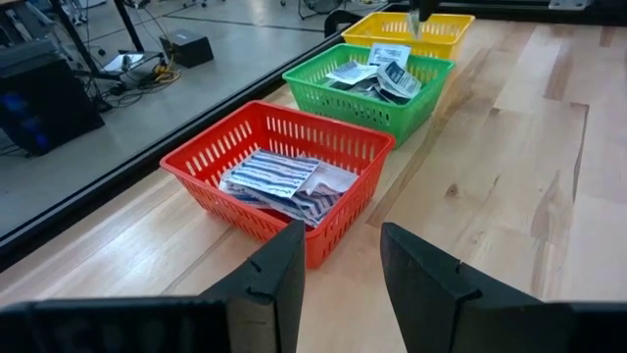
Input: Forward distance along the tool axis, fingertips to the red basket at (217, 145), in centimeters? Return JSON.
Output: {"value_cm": 18.1}
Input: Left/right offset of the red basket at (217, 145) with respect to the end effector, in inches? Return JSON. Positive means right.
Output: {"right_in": -3.9}
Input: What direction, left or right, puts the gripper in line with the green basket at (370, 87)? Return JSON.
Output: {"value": "right"}
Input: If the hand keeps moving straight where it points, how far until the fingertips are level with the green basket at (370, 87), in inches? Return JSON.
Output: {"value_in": 9.8}
